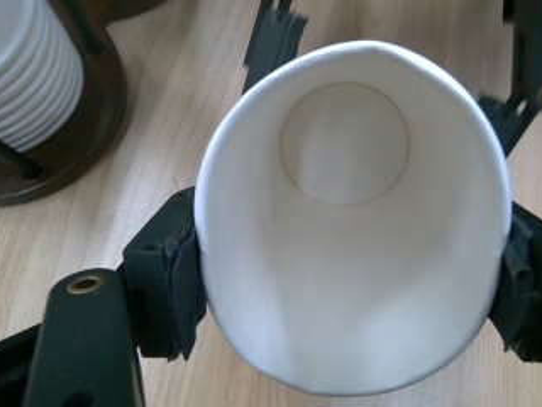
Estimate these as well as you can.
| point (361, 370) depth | 8 cm |
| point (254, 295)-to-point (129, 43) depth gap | 10 cm |
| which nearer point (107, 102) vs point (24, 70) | point (24, 70) |
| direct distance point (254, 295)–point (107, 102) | 13 cm |
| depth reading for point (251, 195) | 10 cm |
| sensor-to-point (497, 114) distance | 11 cm |
